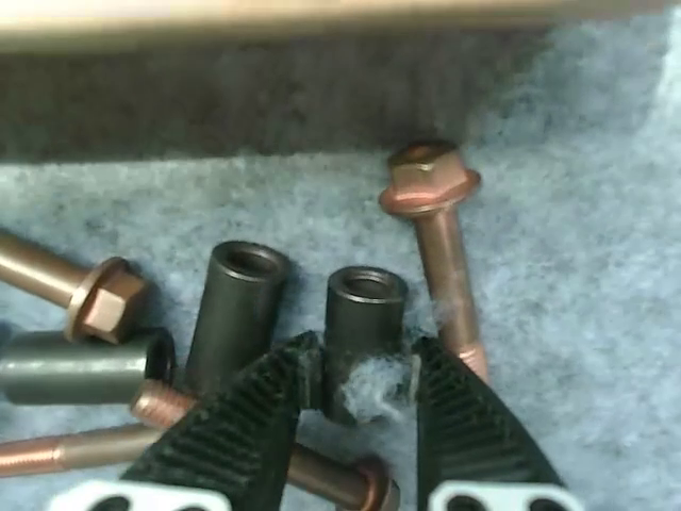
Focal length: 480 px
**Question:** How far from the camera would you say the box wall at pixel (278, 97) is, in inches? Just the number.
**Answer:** 3.9

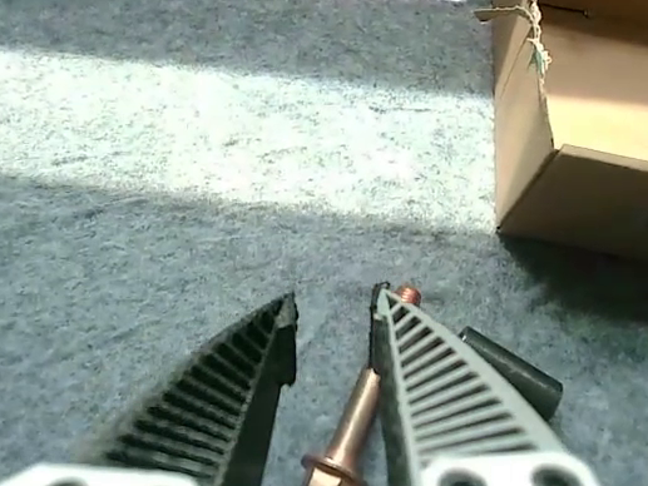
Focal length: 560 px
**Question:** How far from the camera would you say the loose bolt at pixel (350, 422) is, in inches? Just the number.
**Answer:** 6.7

